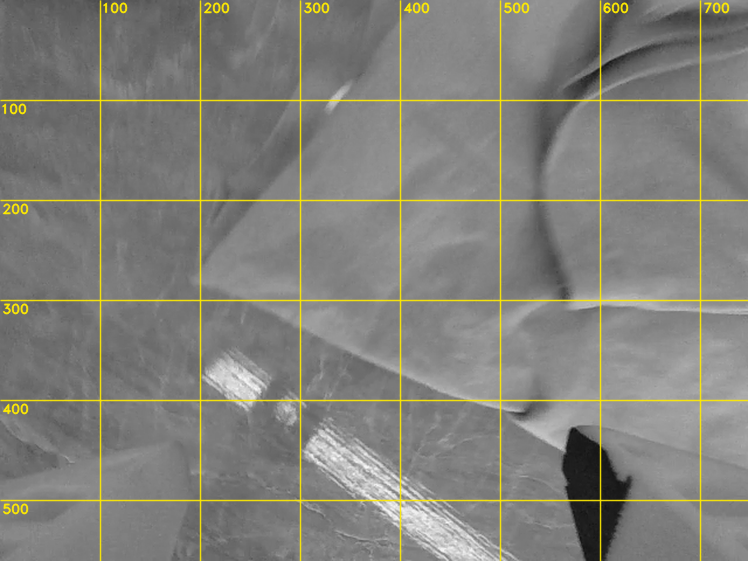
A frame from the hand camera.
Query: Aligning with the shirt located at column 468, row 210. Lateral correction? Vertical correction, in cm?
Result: 3.7 cm to the right and 1.8 cm up
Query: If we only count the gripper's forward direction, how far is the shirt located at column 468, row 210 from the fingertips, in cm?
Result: 10.9 cm
